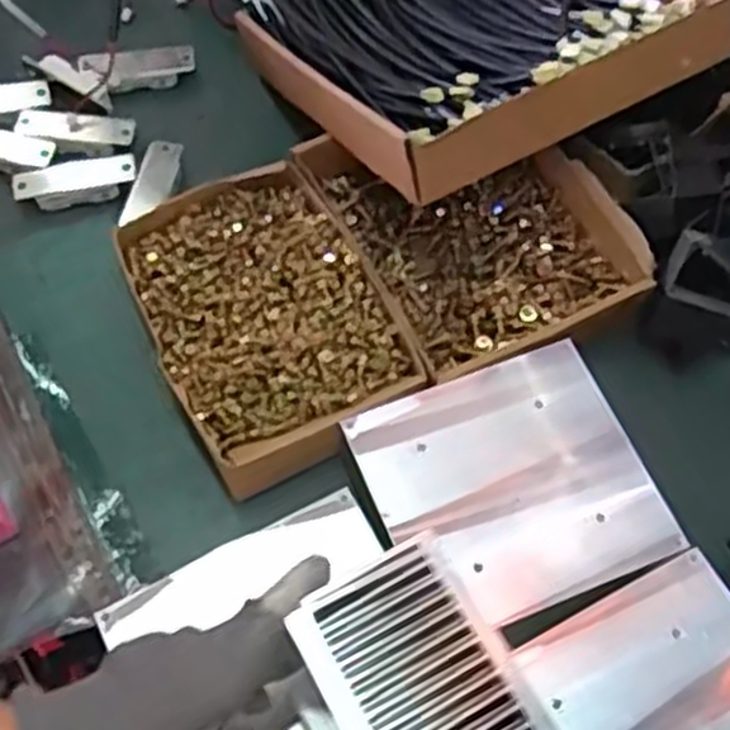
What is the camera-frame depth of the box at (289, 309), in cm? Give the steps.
Edges: (189, 190), (337, 452)
Actual size across the line of sight ≈ 20.5 cm
Size in the image = √((337 - 189)² + (452 - 190)²) = 301 px
Focal length ≈ 930 px
Distance from the camera = focal length × actual size / size in the image = 930 × 20.5 / 301 = 63.3 cm
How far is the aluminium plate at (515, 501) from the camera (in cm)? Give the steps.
Edges: (391, 538), (629, 439)
Actual size across the line of sight ≈ 15.4 cm
Size in the image = √((629 - 391)² + (538 - 439)²) = 258 px
Distance from the camera = focal length × actual size / size in the image = 930 × 15.4 / 258 = 55.5 cm
